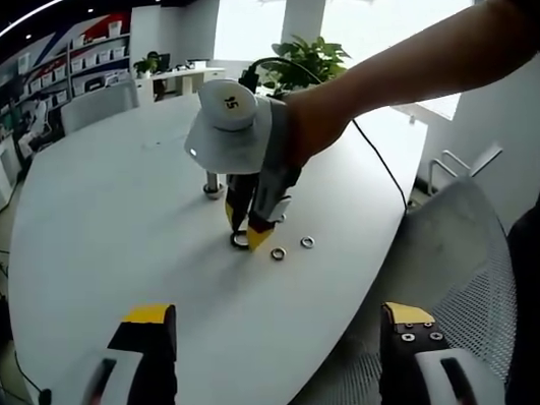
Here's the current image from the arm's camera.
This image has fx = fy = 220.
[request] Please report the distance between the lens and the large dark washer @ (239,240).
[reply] 0.286 meters
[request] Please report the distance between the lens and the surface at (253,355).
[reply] 0.171 meters
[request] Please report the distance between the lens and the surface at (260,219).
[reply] 0.234 meters
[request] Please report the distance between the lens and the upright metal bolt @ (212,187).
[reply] 0.342 meters
